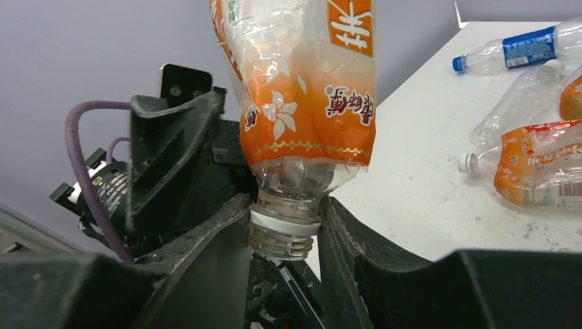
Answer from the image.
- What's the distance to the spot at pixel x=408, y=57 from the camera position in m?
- Around 0.792 m
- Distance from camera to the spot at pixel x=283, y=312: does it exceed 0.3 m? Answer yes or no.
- Yes
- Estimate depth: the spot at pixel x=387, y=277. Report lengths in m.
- Around 0.045 m
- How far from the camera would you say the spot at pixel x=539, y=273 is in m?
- Around 0.032 m
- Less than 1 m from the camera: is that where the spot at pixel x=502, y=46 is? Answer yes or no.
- Yes
